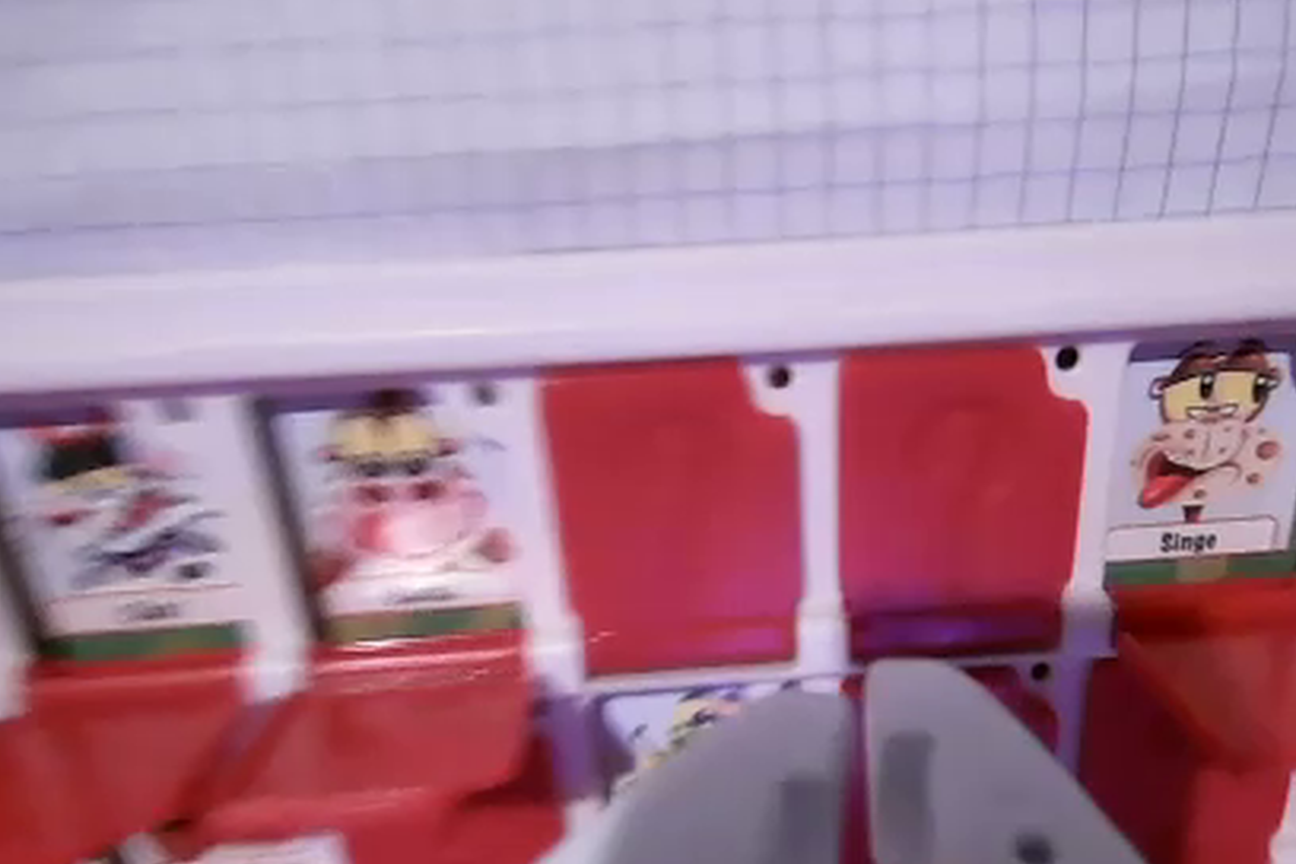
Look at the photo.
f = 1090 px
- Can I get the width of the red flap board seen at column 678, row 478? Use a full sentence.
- The real-world width of the red flap board seen at column 678, row 478 is close to 2.6 cm.
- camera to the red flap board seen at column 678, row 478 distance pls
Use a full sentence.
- The camera is separated from the red flap board seen at column 678, row 478 by 11.9 cm.
